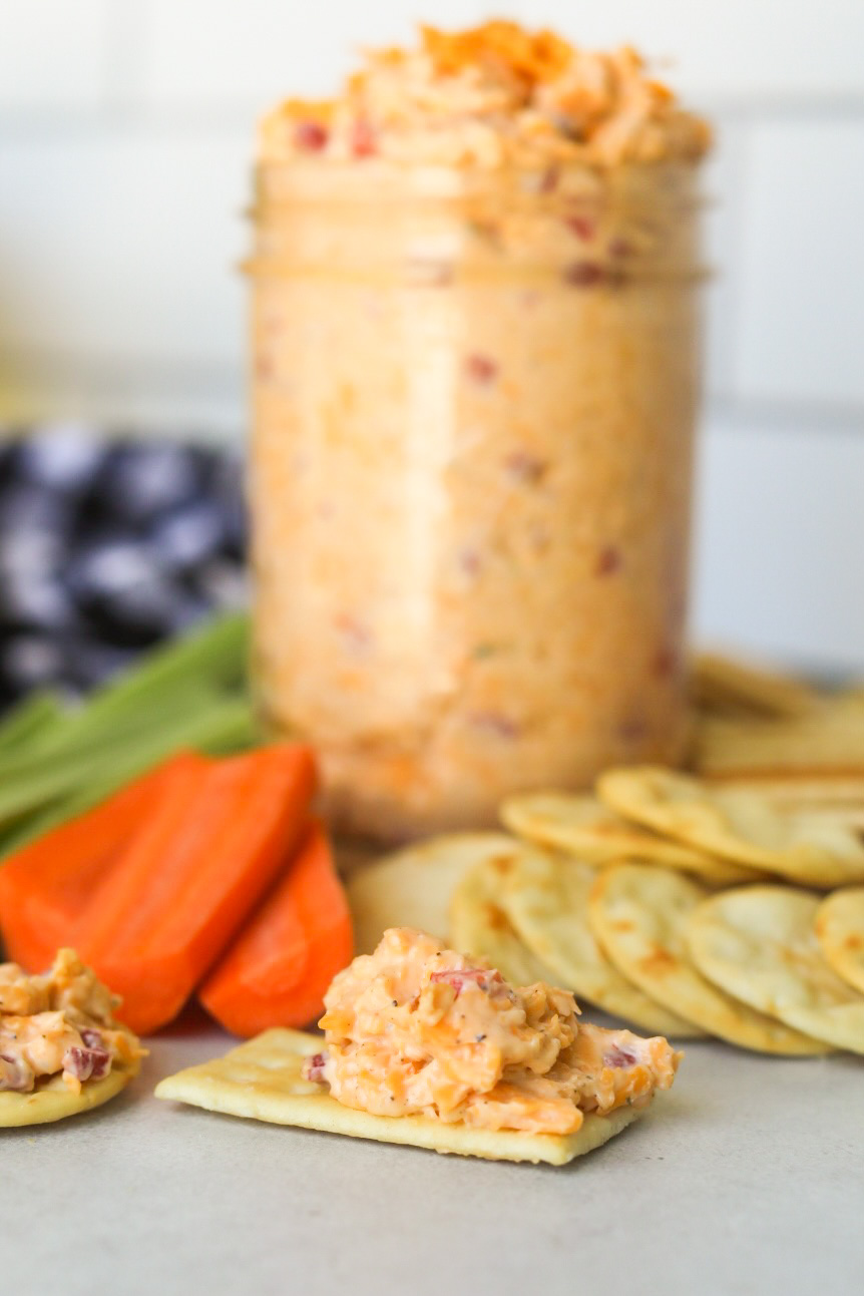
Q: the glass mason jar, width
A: 3.0 in.
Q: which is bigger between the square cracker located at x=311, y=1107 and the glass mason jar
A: The glass mason jar.
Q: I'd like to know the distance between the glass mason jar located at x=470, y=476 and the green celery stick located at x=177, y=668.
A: 4.6 in.
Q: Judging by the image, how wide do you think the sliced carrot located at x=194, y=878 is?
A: 0.8 in.
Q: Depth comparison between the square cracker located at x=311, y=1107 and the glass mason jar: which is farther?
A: The glass mason jar.
